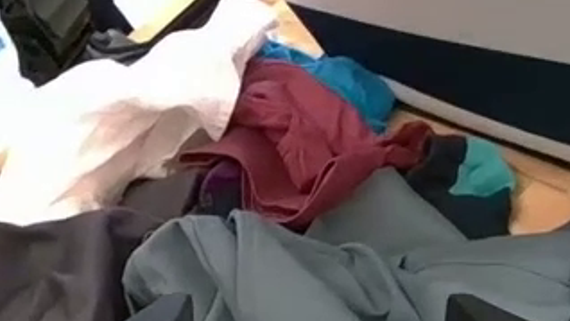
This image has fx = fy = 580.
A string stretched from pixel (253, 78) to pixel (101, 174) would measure 13.9 cm.
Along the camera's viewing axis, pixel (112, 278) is 28.5 cm out.
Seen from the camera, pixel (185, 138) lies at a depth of 43.8 cm.
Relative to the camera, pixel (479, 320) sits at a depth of 9.0 cm.
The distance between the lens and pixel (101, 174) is 43.7 cm.
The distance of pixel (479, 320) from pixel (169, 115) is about 36.6 cm.
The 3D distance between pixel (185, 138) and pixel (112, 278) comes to 17.1 cm.
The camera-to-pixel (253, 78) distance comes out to 46.0 cm.
